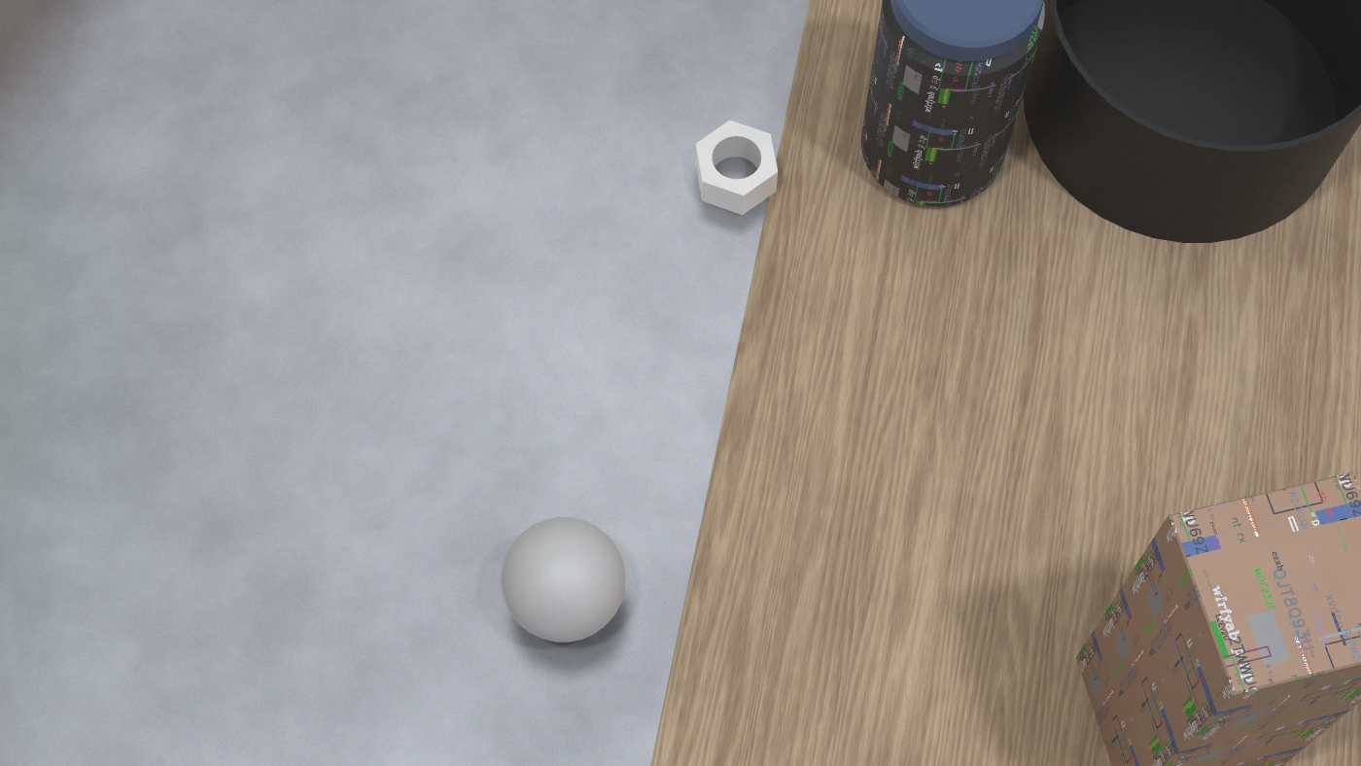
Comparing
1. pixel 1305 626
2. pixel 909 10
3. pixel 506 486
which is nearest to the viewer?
pixel 1305 626

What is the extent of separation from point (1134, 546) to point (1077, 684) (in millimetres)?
74

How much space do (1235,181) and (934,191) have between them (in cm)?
14.5

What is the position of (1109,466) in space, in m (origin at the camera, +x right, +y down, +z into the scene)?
(0.207, 0.040, 0.953)

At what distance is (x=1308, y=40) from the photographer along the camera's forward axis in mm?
1046

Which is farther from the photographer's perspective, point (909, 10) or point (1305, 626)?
point (909, 10)

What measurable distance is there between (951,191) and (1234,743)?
319 millimetres

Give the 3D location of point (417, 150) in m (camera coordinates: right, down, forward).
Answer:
(-0.136, -0.121, 1.025)

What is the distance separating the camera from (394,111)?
1.03 meters

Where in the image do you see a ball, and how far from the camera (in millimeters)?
(563, 579), 873 millimeters

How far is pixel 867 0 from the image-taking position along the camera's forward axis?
1.06 metres

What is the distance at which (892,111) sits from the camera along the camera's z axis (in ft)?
3.10

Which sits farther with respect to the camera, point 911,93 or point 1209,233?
point 1209,233

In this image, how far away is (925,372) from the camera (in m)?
0.97

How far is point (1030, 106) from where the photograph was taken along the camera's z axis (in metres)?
1.02

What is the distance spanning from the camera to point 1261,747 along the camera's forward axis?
82.7 centimetres

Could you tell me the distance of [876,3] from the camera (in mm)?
1061

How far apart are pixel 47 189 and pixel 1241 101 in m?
0.62
